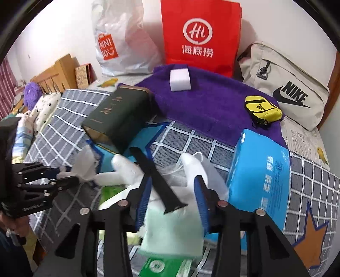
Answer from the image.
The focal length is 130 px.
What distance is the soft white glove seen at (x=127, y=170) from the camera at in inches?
5.3 inches
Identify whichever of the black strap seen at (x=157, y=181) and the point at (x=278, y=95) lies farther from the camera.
The point at (x=278, y=95)
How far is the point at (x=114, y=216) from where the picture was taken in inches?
2.4 inches
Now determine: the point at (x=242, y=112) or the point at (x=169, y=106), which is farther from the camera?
The point at (x=242, y=112)
